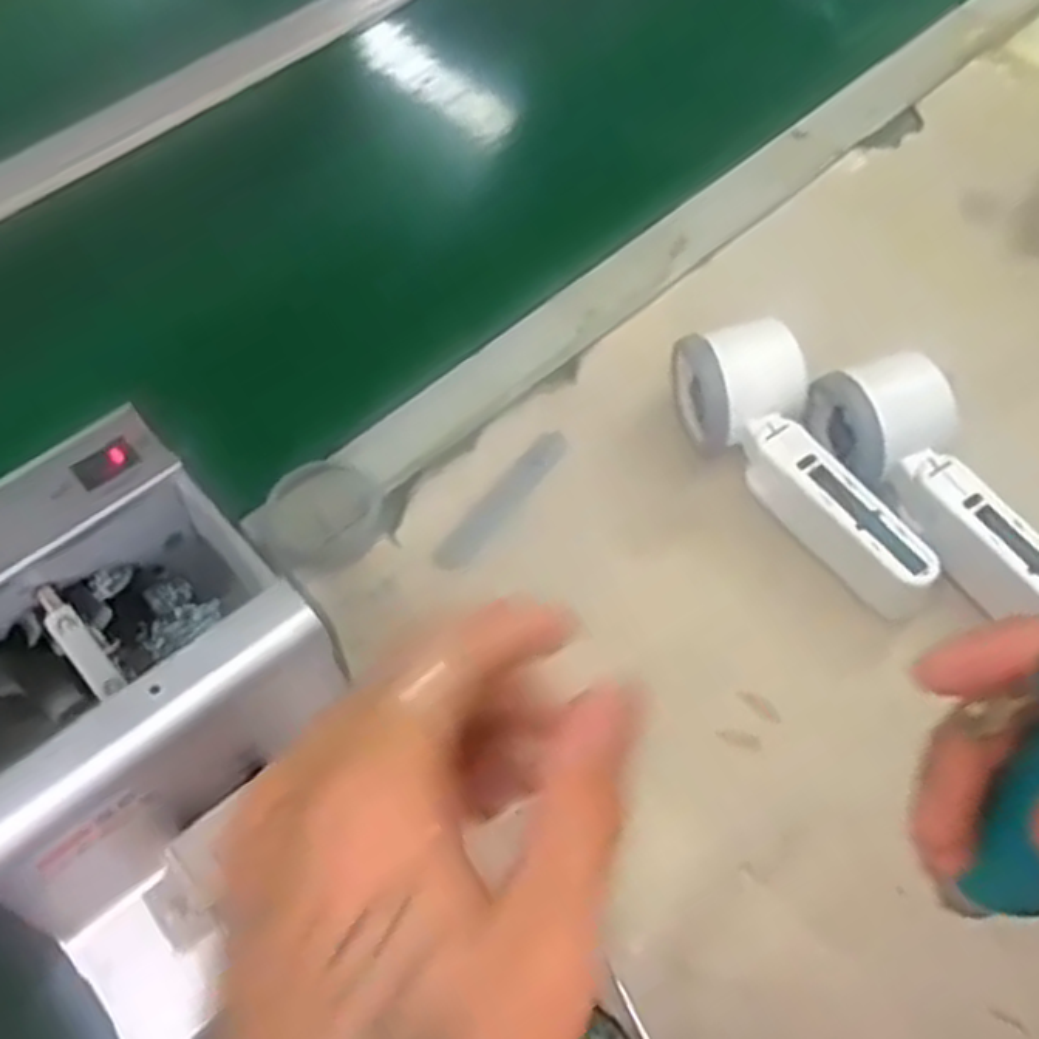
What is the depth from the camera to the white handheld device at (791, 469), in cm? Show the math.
Edges: (708, 332), (894, 619)
Actual span parallel to the image plane ≈ 16.4 cm
Apparent span = √((894 - 708)² + (619 - 332)²) = 342 px
Focal length ≈ 1060 px
Distance = focal length · actual span / apparent span = 1060 · 16.4 / 342 = 50.8 cm
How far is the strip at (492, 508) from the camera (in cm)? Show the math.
Edges: (562, 434), (439, 567)
Actual span parallel to the image plane ≈ 9.2 cm
Apparent span = √((562 - 439)² + (567 - 434)²) = 181 px
Distance = focal length · actual span / apparent span = 1060 · 9.2 / 181 = 53.9 cm
